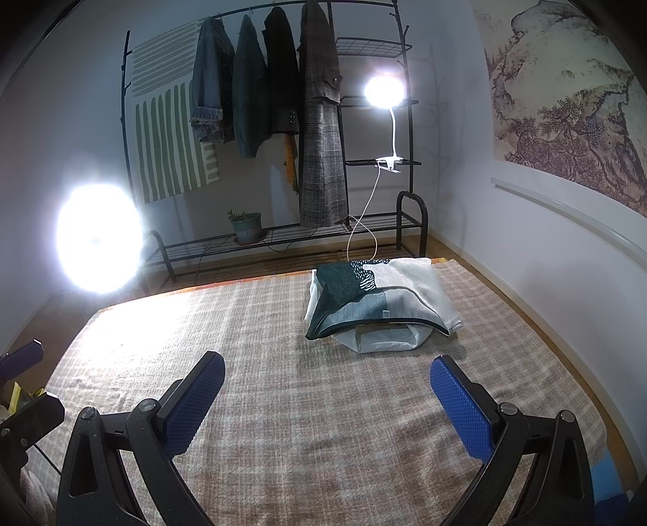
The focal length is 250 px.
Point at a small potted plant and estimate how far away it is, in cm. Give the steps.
Position in the image: (248, 229)
Edge pixels: (243, 211), (249, 243)
Size in pixels = sqrt((249 - 243)**2 + (243 - 211)**2) = 33 px
Physical size ~ 15.1 cm
Distance = focal length * physical size / size in pixels = 250 * 15.1 / 33 = 114.4 cm
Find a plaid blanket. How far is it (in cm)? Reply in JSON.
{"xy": [318, 431], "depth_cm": 26.8}
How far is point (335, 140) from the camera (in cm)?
86.3
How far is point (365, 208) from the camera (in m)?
1.559
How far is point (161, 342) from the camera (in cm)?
42.8
